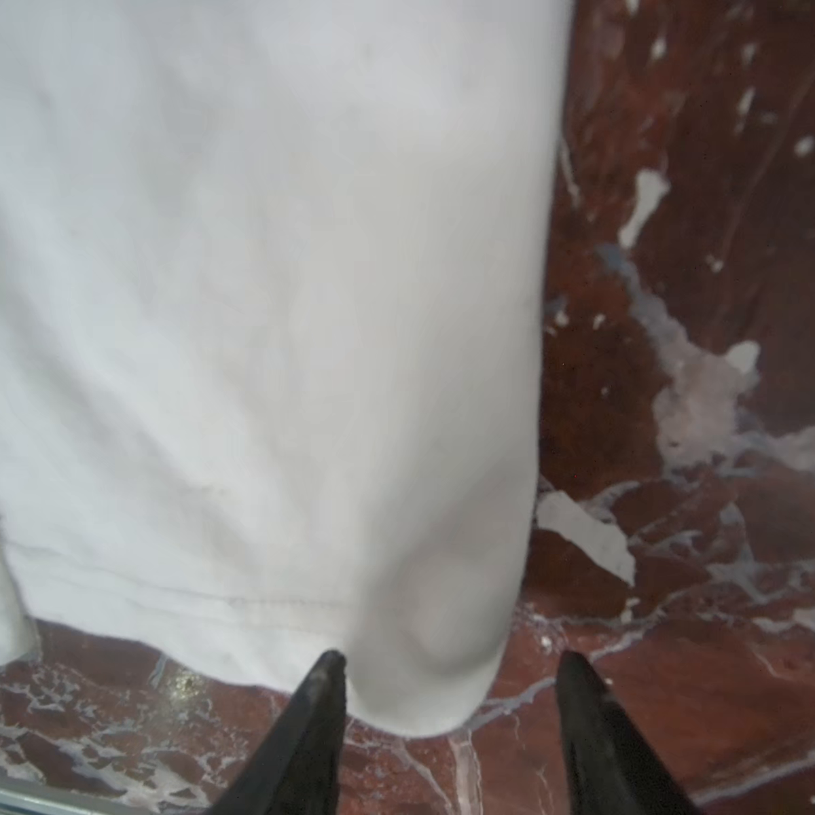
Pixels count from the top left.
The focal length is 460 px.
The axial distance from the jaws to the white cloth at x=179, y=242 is 20 millimetres.
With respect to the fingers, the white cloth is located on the left.
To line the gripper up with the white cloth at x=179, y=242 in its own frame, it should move 44 millimetres left and 76 millimetres up.
